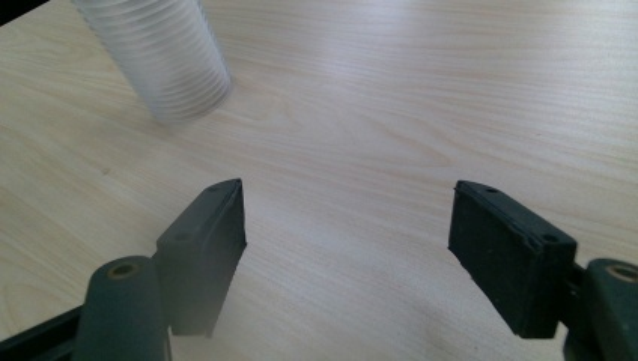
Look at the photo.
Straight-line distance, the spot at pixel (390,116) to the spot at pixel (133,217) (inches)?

approx. 6.7 in

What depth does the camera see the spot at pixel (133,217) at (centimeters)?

approx. 19.4 cm

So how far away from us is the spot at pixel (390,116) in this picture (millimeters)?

approx. 210 mm

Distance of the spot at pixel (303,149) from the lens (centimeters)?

approx. 20.4 cm

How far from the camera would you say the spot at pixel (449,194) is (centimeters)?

approx. 16.8 cm

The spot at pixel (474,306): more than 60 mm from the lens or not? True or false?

true

